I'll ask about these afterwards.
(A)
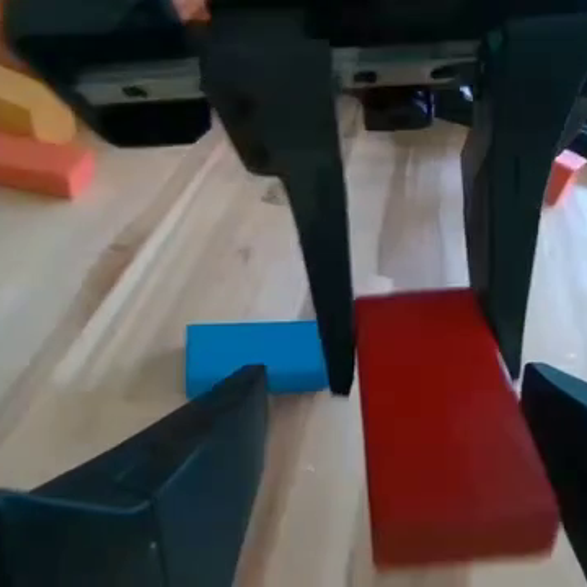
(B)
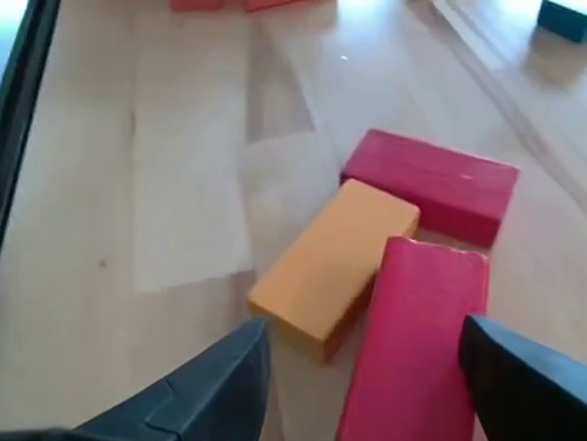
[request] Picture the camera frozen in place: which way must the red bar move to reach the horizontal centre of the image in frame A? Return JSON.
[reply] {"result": "left"}
